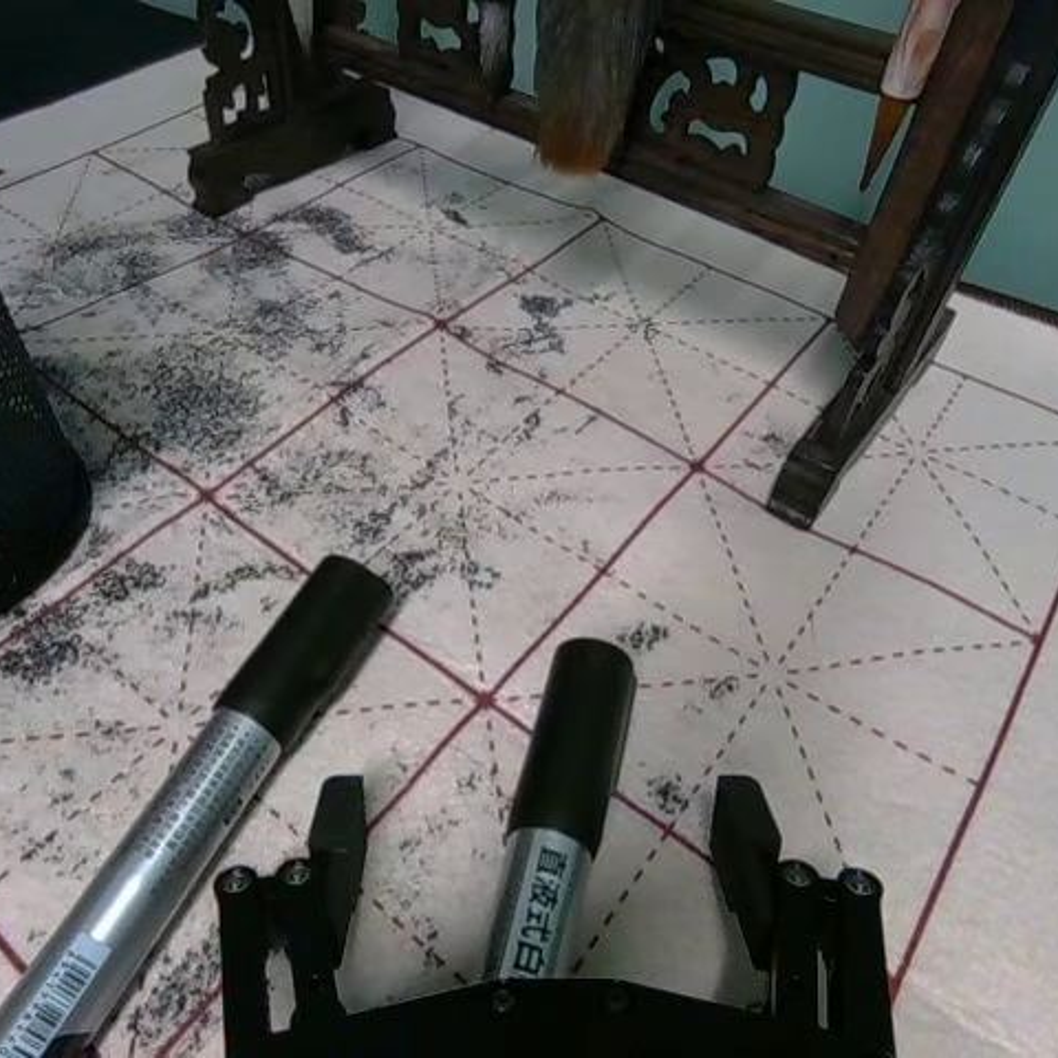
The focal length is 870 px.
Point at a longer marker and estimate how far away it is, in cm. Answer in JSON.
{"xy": [221, 796], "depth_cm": 17.3}
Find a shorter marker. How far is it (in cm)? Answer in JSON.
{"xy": [560, 805], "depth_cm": 17.0}
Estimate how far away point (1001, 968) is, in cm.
16.7
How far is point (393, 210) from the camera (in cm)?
34.6
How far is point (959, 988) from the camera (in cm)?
16.5
